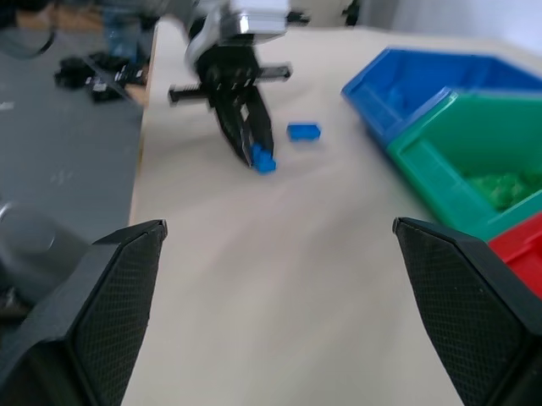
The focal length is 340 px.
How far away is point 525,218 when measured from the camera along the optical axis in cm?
18.4

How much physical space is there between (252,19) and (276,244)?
0.489 ft

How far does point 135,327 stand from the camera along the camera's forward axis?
0.076m

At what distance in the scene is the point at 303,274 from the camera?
204 millimetres

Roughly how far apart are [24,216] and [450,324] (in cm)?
41.1

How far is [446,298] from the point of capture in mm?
76

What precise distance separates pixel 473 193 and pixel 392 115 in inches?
4.30

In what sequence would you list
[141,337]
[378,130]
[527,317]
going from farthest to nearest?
[378,130], [141,337], [527,317]

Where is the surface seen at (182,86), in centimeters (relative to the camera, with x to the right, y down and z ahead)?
(-9.8, -13.4, 39.1)

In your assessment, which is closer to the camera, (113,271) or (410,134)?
(113,271)

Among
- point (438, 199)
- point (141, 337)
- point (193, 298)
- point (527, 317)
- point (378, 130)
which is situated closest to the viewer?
point (527, 317)

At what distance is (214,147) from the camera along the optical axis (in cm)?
29.9

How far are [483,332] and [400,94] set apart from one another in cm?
29.7

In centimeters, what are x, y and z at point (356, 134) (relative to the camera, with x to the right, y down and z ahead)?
(9.4, -7.0, 34.9)

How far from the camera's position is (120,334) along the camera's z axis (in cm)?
6.9

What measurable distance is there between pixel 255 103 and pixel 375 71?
14.2 cm

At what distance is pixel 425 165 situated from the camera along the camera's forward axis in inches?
9.87

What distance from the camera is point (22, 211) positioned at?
0.359 meters

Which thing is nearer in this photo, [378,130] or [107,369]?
[107,369]

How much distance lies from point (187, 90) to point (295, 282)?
0.202 m

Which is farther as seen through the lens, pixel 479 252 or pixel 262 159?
pixel 262 159

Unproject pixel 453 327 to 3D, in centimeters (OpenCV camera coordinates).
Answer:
(4.1, 2.8, 7.3)

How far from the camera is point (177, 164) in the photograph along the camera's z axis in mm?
275
